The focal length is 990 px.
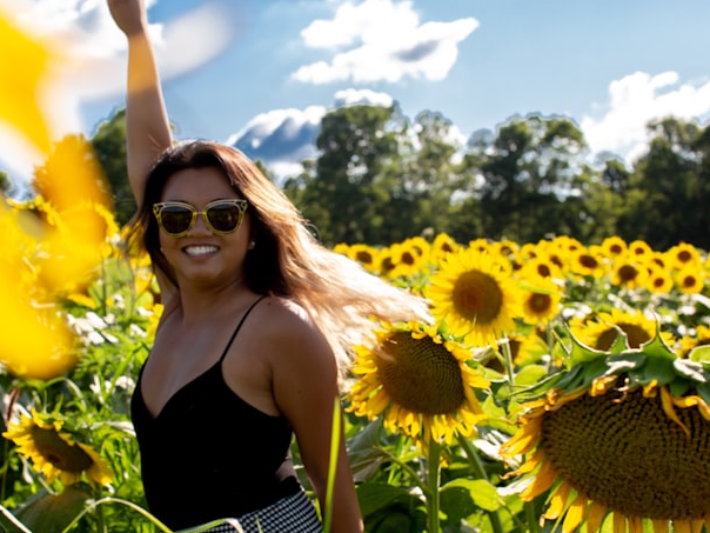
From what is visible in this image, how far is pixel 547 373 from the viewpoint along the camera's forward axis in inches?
91.9

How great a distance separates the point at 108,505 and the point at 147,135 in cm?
98

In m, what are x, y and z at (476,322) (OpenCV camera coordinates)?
(0.40, 0.19, 3.31)

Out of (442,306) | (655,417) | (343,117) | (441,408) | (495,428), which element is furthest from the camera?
(343,117)

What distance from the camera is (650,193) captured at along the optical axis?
3827cm

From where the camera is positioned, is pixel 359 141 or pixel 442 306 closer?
pixel 442 306

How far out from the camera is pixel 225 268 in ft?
6.90

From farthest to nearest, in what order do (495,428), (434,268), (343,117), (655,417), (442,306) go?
(343,117), (434,268), (442,306), (495,428), (655,417)

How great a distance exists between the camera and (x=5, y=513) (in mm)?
1595

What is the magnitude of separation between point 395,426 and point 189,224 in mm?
603

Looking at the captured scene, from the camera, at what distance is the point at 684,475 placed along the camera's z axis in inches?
44.5

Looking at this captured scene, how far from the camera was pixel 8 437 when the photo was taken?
7.36 ft

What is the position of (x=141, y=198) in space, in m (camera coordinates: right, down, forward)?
(-0.54, -0.17, 2.48)

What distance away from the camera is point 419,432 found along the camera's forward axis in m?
2.06

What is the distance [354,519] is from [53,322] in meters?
1.70

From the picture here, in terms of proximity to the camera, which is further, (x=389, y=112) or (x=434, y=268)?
(x=389, y=112)

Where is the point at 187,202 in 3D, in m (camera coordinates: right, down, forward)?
(-0.36, -0.13, 2.08)

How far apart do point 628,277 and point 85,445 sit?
21.4 feet

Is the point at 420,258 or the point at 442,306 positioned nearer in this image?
the point at 442,306

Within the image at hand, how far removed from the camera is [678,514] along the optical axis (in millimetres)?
1162

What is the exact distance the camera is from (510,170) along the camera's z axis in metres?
45.2

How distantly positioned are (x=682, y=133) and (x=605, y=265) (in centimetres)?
3375

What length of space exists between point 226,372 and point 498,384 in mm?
998
